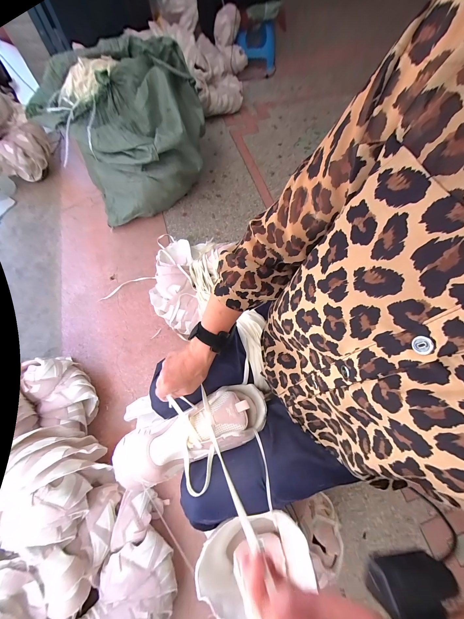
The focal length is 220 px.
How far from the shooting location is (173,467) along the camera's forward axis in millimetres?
385

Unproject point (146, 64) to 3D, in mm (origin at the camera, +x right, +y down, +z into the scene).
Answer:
(-351, -1011, 910)

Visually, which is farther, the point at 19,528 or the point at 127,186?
the point at 127,186

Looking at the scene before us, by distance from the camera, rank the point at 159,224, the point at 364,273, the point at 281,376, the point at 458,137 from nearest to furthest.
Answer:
the point at 458,137
the point at 364,273
the point at 281,376
the point at 159,224

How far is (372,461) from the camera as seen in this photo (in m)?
0.224

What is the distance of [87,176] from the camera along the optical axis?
1143 mm

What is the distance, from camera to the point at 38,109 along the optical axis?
0.871m

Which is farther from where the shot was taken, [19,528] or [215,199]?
[215,199]

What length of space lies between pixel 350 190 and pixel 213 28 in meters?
2.486

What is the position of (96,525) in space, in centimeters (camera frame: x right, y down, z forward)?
(-35.3, 56.3, 57.6)

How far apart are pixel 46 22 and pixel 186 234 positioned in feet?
3.799

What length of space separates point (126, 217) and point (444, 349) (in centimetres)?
122.6

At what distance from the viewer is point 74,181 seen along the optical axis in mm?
1197

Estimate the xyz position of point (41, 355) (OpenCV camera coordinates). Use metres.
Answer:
(-0.764, 0.184, 0.883)

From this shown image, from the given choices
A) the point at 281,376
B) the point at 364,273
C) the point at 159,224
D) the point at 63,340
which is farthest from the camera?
the point at 159,224

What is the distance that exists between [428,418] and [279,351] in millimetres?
208

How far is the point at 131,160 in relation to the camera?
894 mm

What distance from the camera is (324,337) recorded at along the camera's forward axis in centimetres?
21.5

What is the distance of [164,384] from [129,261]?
0.871 metres

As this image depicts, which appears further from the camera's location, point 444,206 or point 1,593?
point 1,593

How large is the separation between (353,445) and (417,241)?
23.8cm

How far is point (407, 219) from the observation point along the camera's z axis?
146 millimetres

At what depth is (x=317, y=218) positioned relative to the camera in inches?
8.86
